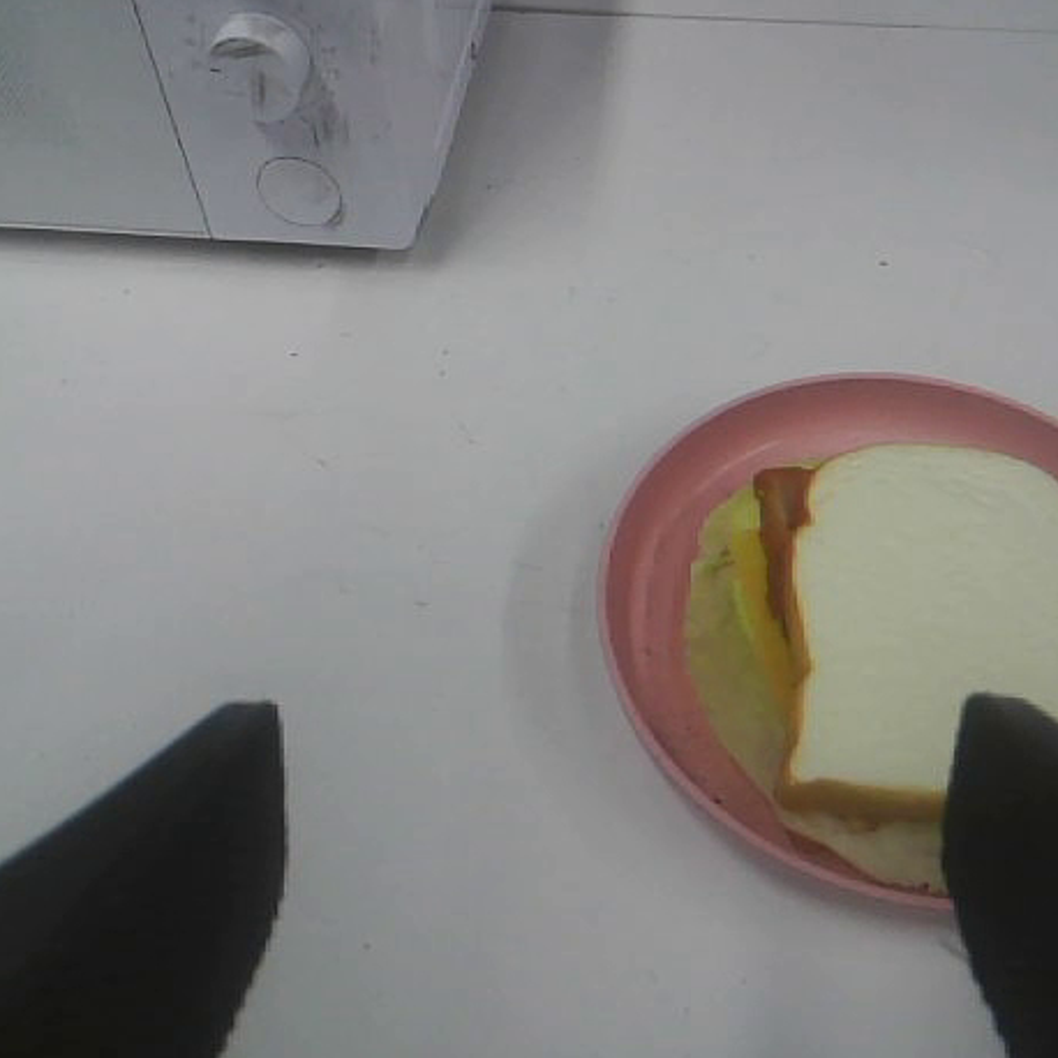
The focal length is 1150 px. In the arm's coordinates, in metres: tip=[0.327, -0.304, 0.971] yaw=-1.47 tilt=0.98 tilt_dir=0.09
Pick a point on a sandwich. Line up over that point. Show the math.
Sandwich: pixel (929, 622)
Spot straight below the gripper: below the image
Error right in the image ≈ 0.104 m
Error up in the image ≈ 0.127 m
Image right, in the arm's axes = (cos(yaw), sin(yaw)) = (cos(-1.47), sin(-1.47)) = (0.101, -0.995)
Image up, in the arm's axes = (-sin(yaw), cos(yaw)) = (0.995, 0.101)
Move = error right · image right + error up · image up = 0.104 · (0.101, -0.995) + 0.127 · (0.995, 0.101) = (0.137, -0.091) m
Target = tip + move = (0.327, -0.304) + (0.137, -0.091) = (0.464, -0.395) m
Length of the move = √(0.137² + (-0.091)²) = 0.164 m
Already lined up (within 0.02 m)? 0.164 ≥ 0.02, so no
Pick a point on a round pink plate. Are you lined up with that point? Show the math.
Round pink plate: pixel (652, 583)
Spot straight below the gripper: below the image
Error right in the image ≈ 0.023 m
Error up in the image ≈ 0.167 m
Image right, in the arm's axes = (cos(yaw), sin(yaw)) = (cos(-1.47), sin(-1.47)) = (0.101, -0.995)
Image up, in the arm's axes = (-sin(yaw), cos(yaw)) = (0.995, 0.101)
Move = error right · image right + error up · image up = 0.023 · (0.101, -0.995) + 0.167 · (0.995, 0.101) = (0.168, -0.006) m
Target = tip + move = (0.327, -0.304) + (0.168, -0.006) = (0.495, -0.310) m
Length of the move = √(0.168² + (-0.006)²) = 0.168 m
Lined up (within 0.02 m)? 0.168 ≥ 0.02, so no
